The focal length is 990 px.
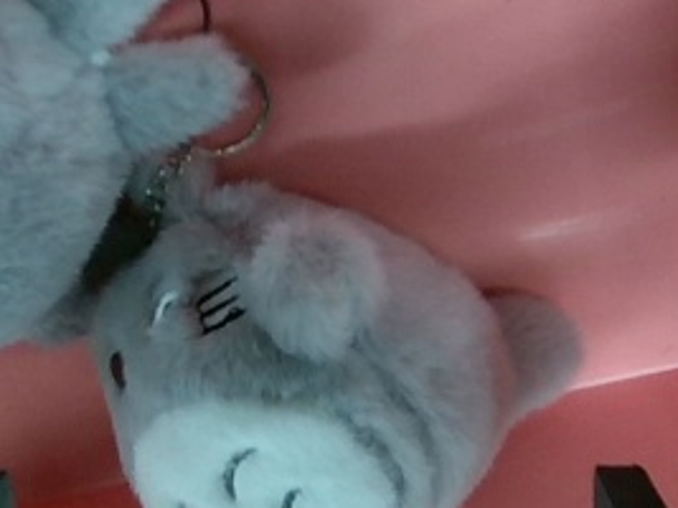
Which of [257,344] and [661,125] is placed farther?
[661,125]

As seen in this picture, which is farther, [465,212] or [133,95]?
[465,212]

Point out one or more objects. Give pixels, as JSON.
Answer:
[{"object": "small metal ring", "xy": [265, 113]}]

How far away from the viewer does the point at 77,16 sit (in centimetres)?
17.5

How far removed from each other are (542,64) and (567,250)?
49mm

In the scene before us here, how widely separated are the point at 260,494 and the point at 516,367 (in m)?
0.077

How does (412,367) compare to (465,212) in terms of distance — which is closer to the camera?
(412,367)

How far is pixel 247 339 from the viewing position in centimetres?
18.3

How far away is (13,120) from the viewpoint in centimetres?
17.0

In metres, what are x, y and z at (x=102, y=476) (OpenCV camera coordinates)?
(-0.065, 0.061, 0.284)

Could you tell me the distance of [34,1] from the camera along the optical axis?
174mm

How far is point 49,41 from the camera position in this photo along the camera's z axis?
176mm

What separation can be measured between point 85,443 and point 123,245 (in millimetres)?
78

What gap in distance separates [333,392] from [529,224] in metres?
0.082

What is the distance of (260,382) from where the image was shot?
0.180 meters

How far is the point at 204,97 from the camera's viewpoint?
0.189 metres

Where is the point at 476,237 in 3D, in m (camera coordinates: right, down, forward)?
(0.033, -0.004, 0.241)

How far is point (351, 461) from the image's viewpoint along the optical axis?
0.596 ft
